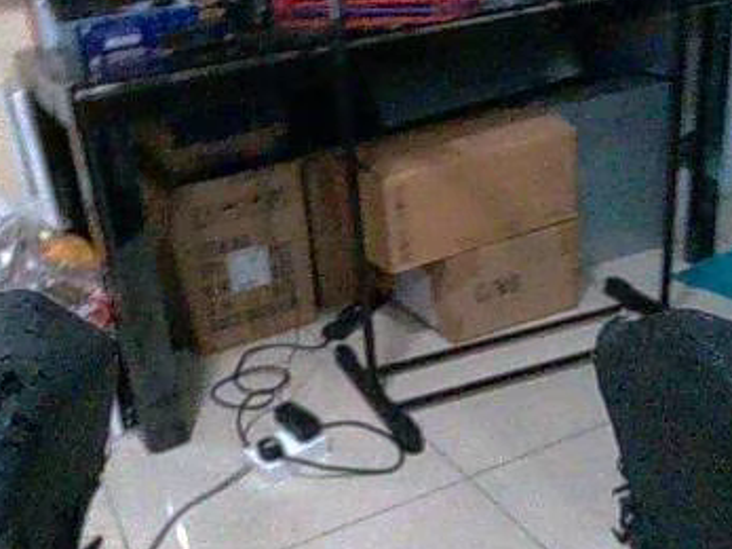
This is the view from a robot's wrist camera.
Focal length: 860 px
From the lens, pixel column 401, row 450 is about 149 centimeters away.
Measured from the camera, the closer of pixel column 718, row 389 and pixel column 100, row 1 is pixel column 718, row 389.
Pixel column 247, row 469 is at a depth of 148 centimeters.
